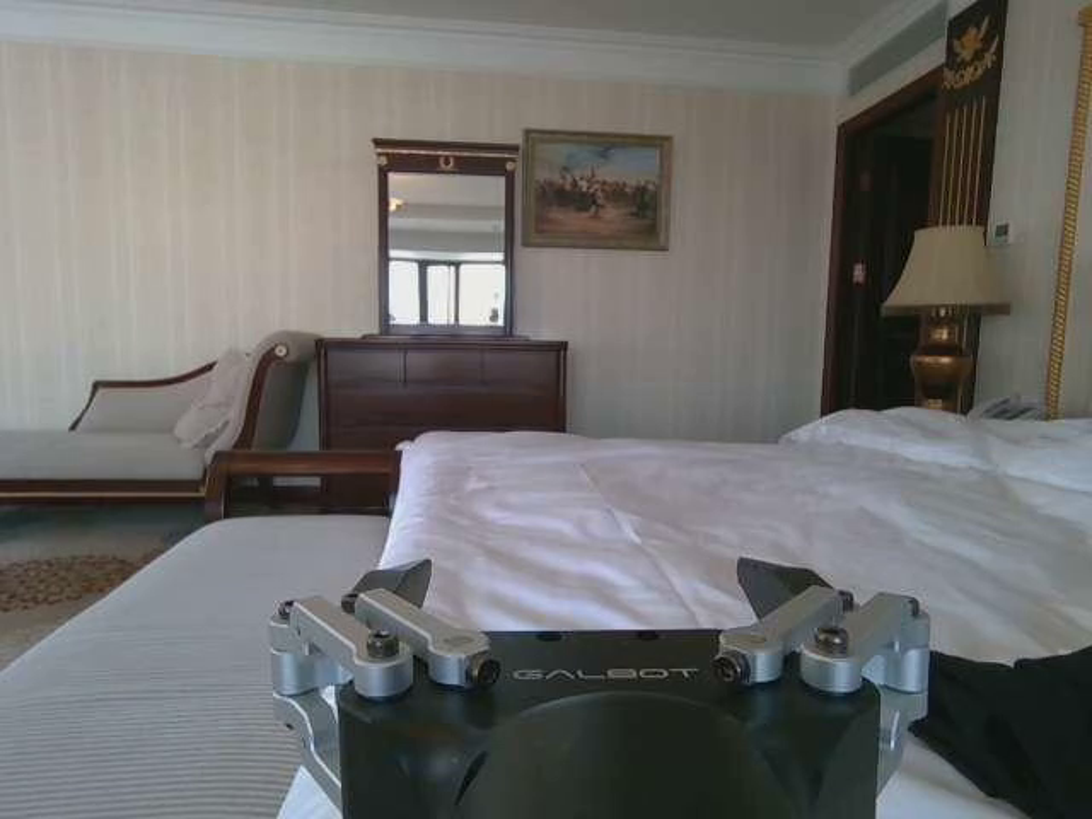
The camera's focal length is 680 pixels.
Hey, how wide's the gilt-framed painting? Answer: Around 0.79 m
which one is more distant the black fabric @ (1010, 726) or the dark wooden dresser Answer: The dark wooden dresser
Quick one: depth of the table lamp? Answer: Around 2.40 m
